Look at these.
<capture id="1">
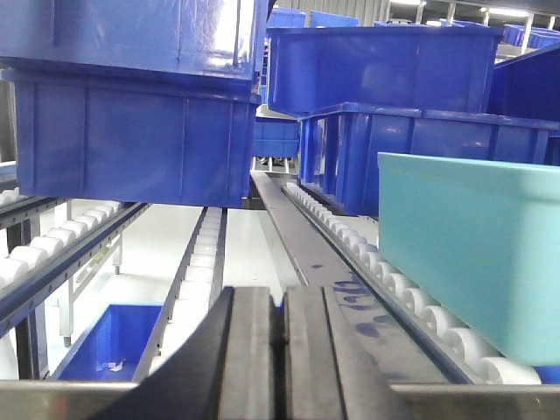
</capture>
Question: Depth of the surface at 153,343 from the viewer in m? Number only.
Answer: 0.276

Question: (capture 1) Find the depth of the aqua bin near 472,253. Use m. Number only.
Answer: 0.286

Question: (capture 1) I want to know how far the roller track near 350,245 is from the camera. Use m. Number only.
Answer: 0.481

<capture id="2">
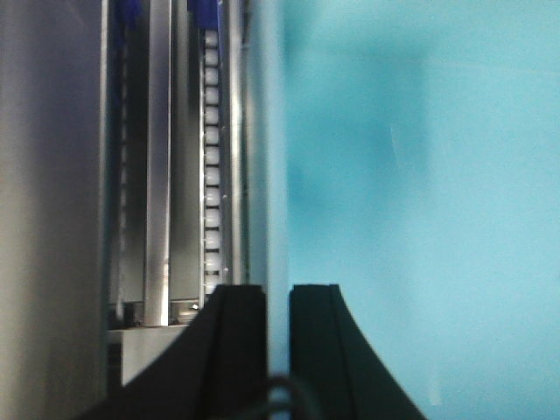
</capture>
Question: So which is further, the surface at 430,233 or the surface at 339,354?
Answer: surface at 430,233

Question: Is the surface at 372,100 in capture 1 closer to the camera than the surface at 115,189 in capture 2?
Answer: no

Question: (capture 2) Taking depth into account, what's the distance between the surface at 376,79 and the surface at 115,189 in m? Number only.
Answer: 0.153

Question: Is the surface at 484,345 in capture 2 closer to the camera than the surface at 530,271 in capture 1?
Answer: yes

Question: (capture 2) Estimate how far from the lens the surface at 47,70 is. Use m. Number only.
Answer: 0.222

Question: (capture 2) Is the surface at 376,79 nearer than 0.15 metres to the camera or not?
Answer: no

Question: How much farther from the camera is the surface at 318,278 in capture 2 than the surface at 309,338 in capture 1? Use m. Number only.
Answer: 0.119

